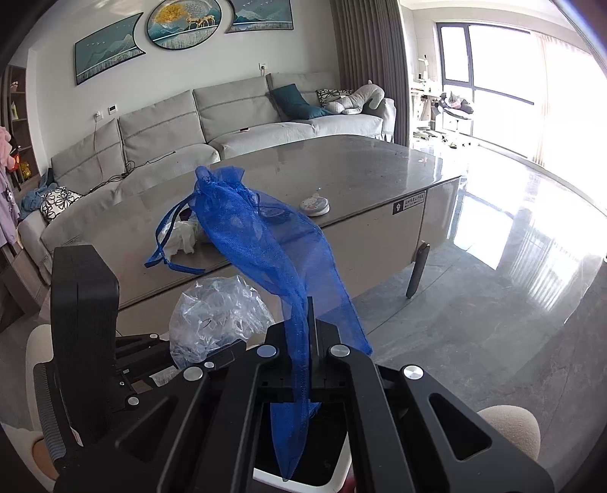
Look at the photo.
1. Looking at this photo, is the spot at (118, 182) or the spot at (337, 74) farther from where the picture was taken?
the spot at (337, 74)
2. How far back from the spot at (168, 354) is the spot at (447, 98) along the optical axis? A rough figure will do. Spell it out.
two hundred twenty-four centimetres
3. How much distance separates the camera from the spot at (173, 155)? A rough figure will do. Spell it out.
one hundred thirty-one centimetres
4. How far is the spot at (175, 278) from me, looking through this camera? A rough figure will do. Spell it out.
thirty-one centimetres
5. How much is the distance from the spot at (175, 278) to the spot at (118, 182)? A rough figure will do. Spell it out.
one hundred forty-nine centimetres
